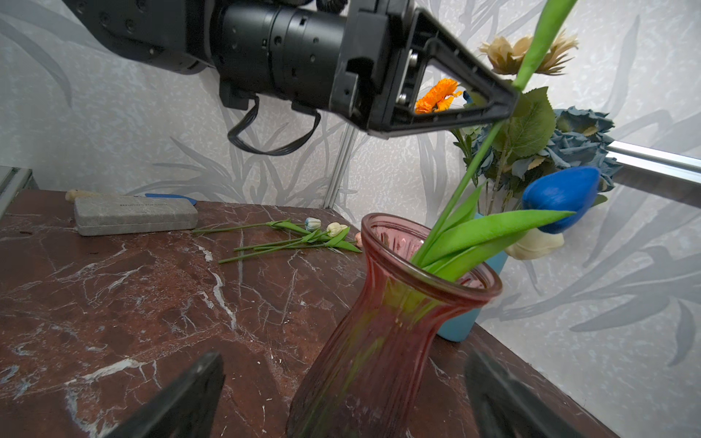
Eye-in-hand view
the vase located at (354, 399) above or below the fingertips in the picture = Below.
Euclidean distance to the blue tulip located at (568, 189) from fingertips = 6.6 in.
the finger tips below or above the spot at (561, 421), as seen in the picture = Above.
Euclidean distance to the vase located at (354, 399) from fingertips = 4.3 in.
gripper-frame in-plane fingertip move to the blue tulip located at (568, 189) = Right: 5.6 in; up: 1.4 in.
